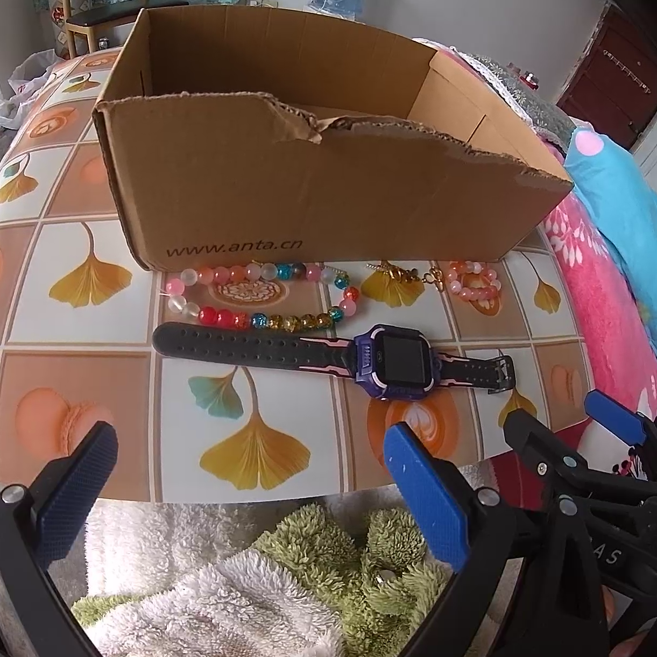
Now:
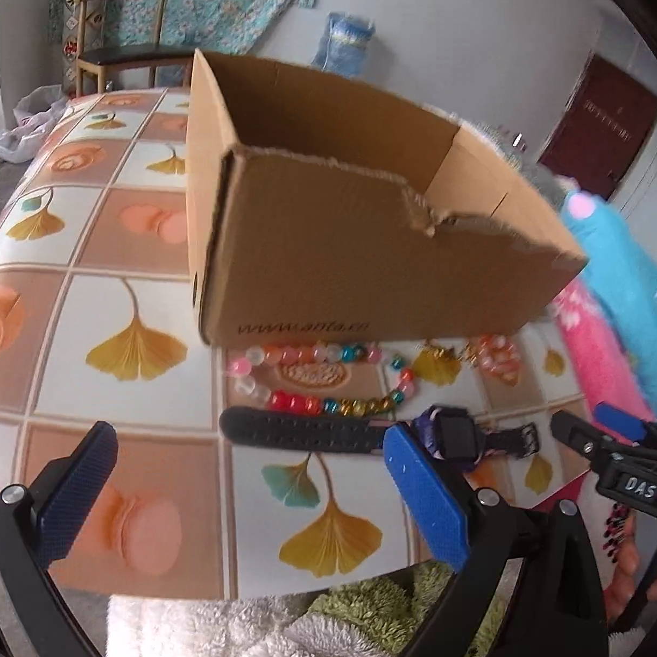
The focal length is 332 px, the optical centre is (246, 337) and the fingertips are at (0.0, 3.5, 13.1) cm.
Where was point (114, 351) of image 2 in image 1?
[72, 283]
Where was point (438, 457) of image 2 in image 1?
[375, 378]
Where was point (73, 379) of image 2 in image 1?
[38, 311]
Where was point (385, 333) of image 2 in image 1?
[327, 253]
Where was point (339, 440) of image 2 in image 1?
[267, 354]
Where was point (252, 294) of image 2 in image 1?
[165, 220]
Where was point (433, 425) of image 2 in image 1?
[374, 344]
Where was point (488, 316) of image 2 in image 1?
[450, 235]
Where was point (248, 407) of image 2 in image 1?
[179, 323]
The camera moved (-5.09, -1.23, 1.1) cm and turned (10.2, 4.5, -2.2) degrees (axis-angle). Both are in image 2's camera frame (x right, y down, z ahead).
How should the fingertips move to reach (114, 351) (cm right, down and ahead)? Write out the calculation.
In image 1: (72, 283)
Lens distortion: too large to triangulate
Estimated depth ≈ 16.4 cm
Right of the camera ≈ -6.9 cm
Down from the camera ≈ 0.7 cm
Offset = (right, down, depth) - fingertips = (-6.9, 0.7, 16.4) - (0.0, 3.5, 13.1) = (-6.9, -2.8, 3.3) cm
Is that point where the fingertips would close? no
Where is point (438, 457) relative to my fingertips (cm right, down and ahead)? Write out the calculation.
In image 1: (375, 378)
Lens distortion: too large to triangulate
Estimated depth ≈ 14.9 cm
Right of the camera ≈ 10.4 cm
Down from the camera ≈ 6.5 cm
Offset = (right, down, depth) - fingertips = (10.4, 6.5, 14.9) - (0.0, 3.5, 13.1) = (10.4, 3.0, 1.8) cm
Is that point where the fingertips would close? no
